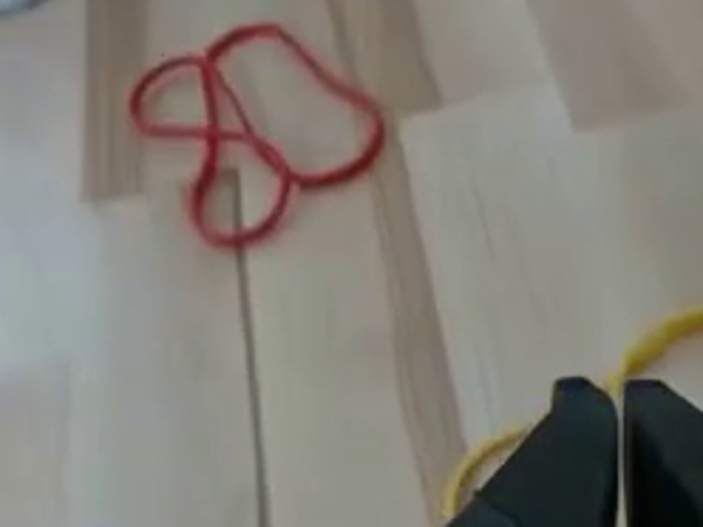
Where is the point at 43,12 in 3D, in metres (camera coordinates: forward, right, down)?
(0.311, -0.094, -0.079)

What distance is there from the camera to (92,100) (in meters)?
0.283

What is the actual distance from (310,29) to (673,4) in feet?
0.342

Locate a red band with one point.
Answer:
[250,134]

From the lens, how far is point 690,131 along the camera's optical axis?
0.715 ft

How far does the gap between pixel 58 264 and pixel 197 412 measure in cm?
6.2

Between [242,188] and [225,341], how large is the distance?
4.5 cm

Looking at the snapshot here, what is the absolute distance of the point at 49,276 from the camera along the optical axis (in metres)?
0.252

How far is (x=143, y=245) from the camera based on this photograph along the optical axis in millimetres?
249

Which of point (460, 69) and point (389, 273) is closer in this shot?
point (389, 273)

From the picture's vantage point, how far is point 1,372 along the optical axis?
0.787 feet

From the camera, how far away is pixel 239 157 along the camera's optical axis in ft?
0.836

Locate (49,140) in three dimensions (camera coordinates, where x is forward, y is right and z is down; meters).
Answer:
(0.279, -0.083, -0.035)

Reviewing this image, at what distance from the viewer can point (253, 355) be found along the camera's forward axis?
22.1 centimetres

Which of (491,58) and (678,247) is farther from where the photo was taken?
(491,58)

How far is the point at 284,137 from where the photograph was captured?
254mm

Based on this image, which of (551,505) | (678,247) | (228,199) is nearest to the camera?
(551,505)

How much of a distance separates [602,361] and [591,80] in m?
0.081
